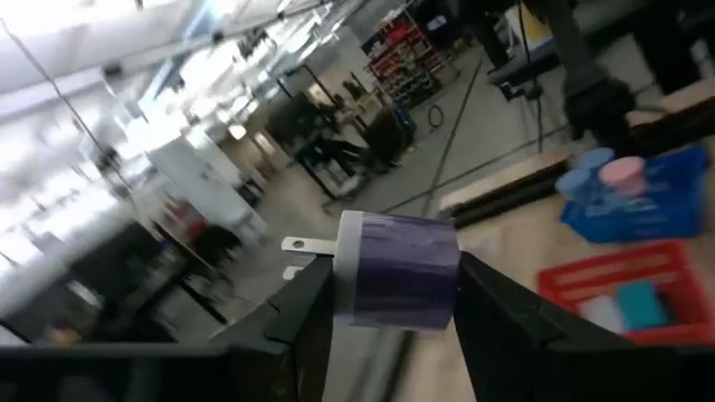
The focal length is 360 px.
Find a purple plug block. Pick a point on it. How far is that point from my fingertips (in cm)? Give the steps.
Where the fingertips would meet: at (394, 267), depth ≈ 11.0 cm
Purple plug block: at (399, 271), depth ≈ 9.1 cm
Forward = object depth - fingertip depth = 9.1 - 11.0 = -1.9 cm
Right of the fingertips ≈ 0.0 cm
Down from the fingertips ≈ -0.2 cm
Total distance = √(forward² + right² + down²) = √((-1.9)² + 0.0² + (-0.2)²) = 1.9 cm
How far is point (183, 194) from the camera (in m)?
4.47
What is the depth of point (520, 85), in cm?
100.0
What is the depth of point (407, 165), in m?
4.21
